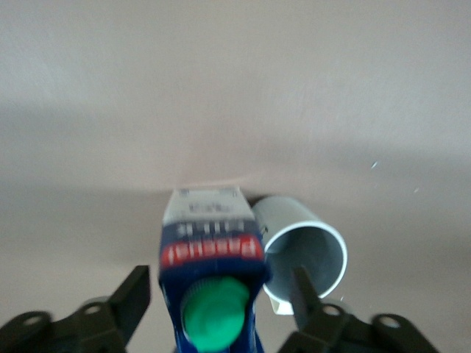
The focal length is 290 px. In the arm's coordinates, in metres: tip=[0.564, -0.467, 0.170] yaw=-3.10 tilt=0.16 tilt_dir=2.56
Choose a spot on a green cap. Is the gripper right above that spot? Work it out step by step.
Green cap: pixel (213, 315)
Where the gripper would land: (219, 287)
Offset right in the image ≈ -0.005 m
Offset up in the image ≈ -0.004 m
Image right, in the arm's axes = (cos(yaw), sin(yaw)) = (cos(-3.10), sin(-3.10)) = (-0.999, -0.042)
Image up, in the arm's axes = (-sin(yaw), cos(yaw)) = (0.042, -0.999)
Move = offset right × image right + offset up × image up = -0.005 × (-0.999, -0.042) + (-0.004) × (0.042, -0.999) = (0.005, 0.004) m
Target = tip + move = (0.564, -0.467) + (0.005, 0.004) = (0.569, -0.463) m
Distance to move = √(0.005² + 0.004²) = 0.006 m
Lined up (within 0.02 m)? 0.006 < 0.02, so yes
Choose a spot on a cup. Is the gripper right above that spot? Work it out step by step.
Cup: pixel (298, 239)
Where the gripper would land: (219, 287)
Offset right in the image ≈ 0.099 m
Offset up in the image ≈ -0.038 m (as if seen from straight overhead; perspective puts the point's pixel above the landing spot)
Image right, in the arm's axes = (cos(yaw), sin(yaw)) = (cos(-3.10), sin(-3.10)) = (-0.999, -0.042)
Image up, in the arm's axes = (-sin(yaw), cos(yaw)) = (0.042, -0.999)
Move = offset right × image right + offset up × image up = 0.099 × (-0.999, -0.042) + (-0.038) × (0.042, -0.999) = (-0.100, 0.034) m
Target = tip + move = (0.564, -0.467) + (-0.100, 0.034) = (0.464, -0.433) m
Distance to move = √((-0.100)² + 0.034²) = 0.106 m
Lined up (within 0.02 m)? 0.106 ≥ 0.02, so no
